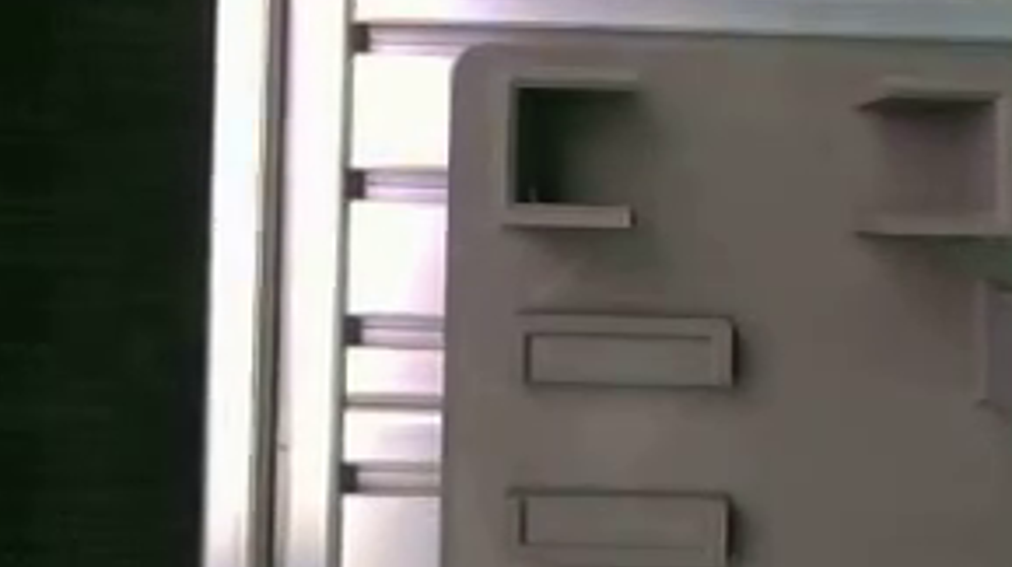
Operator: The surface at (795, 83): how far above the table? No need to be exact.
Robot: 0 mm
